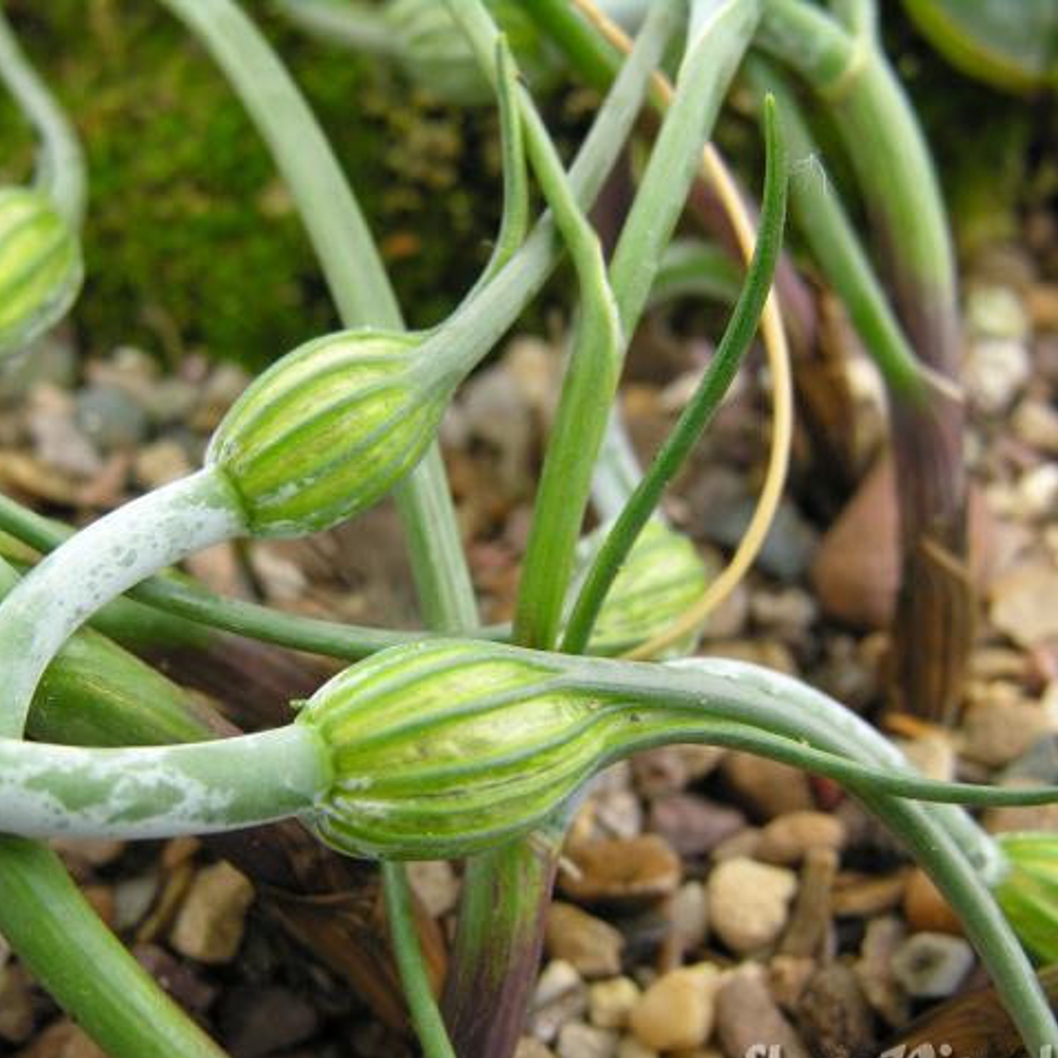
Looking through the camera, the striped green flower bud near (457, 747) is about 155 millimetres away.
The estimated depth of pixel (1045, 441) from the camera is 269 millimetres.
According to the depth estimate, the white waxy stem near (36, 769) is 150 millimetres from the camera.
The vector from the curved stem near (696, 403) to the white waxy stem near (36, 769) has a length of 51 millimetres.
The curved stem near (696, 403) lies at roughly 157 millimetres from the camera.
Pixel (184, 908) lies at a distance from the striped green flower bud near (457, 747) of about 58 millimetres.
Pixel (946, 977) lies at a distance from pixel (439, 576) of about 59 millimetres.
